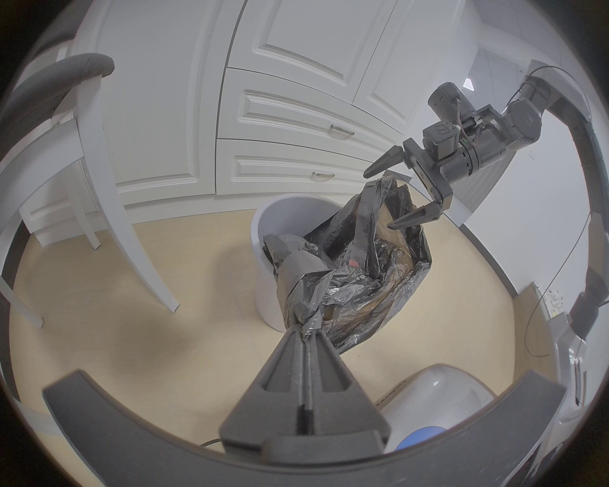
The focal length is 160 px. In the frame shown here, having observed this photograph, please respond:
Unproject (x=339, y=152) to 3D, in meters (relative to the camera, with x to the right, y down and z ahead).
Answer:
(0.134, -0.350, 0.576)

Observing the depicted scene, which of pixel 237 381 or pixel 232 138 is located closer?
pixel 237 381

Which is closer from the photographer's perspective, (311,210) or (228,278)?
(311,210)

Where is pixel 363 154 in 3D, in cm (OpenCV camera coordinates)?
(25.1, -38.3, 62.9)

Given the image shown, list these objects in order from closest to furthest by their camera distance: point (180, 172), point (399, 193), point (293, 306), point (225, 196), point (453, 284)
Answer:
point (293, 306)
point (399, 193)
point (180, 172)
point (225, 196)
point (453, 284)

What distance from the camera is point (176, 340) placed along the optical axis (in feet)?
0.855

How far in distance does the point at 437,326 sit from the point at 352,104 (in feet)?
2.854

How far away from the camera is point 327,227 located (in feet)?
0.989

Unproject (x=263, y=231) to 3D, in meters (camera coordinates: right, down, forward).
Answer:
(-0.064, -0.020, 0.256)

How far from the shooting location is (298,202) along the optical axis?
12.27 inches

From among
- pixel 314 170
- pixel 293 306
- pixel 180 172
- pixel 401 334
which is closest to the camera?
pixel 293 306

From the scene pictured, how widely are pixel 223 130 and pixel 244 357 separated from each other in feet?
1.780

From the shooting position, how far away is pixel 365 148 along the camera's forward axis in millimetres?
611

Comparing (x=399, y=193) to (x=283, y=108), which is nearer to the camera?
(x=399, y=193)

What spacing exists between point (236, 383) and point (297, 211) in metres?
0.366

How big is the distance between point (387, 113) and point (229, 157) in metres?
0.619

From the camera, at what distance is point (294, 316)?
9.2 centimetres

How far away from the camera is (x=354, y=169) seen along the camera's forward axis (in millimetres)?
683

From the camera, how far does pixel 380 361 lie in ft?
1.167

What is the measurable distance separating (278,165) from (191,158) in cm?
26.7

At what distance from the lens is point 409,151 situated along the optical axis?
18.5 centimetres

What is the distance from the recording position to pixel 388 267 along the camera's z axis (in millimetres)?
211

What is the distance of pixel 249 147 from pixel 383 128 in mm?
543
